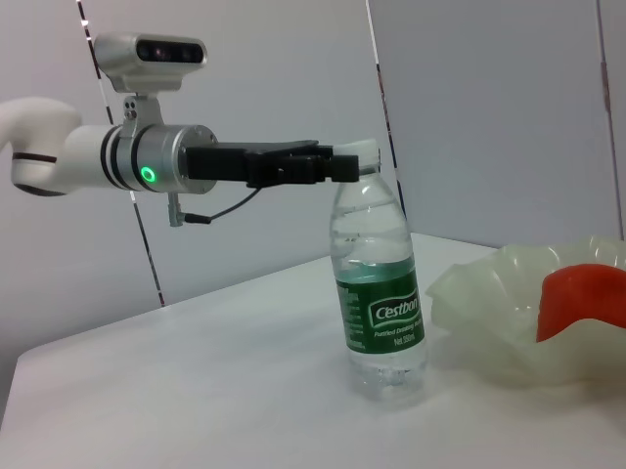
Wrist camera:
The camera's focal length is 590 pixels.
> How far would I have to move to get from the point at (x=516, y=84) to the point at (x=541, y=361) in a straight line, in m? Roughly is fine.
0.38 m or so.
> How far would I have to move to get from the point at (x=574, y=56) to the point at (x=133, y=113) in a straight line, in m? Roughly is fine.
0.42 m or so.
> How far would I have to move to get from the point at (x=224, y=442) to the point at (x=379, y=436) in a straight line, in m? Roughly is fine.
0.11 m or so.
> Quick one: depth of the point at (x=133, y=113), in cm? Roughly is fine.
Estimated at 47 cm.
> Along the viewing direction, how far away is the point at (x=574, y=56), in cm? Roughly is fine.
The camera is 59 cm from the point at (x=574, y=56).
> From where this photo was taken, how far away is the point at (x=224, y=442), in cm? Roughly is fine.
Maybe 43 cm.
